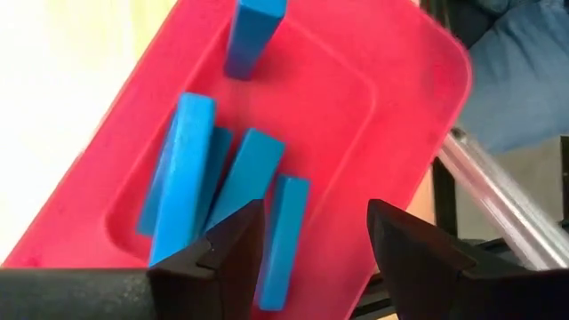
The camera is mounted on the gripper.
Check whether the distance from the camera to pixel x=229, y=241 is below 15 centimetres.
Yes.
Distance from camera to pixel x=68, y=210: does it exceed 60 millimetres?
Yes.
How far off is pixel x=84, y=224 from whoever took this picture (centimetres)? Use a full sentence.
Along the camera's viewing axis, pixel x=84, y=224 is 14.5 centimetres out.
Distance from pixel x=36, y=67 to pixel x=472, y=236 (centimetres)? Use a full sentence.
In the real scene, pixel x=472, y=236 and pixel x=36, y=67 are separated by 30.7 centimetres, point to point.
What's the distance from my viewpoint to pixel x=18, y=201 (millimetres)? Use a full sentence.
Looking through the camera, pixel x=18, y=201 is about 144 millimetres away.
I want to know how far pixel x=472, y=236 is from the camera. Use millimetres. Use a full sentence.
The distance from the camera to pixel x=472, y=236 is 229 millimetres.
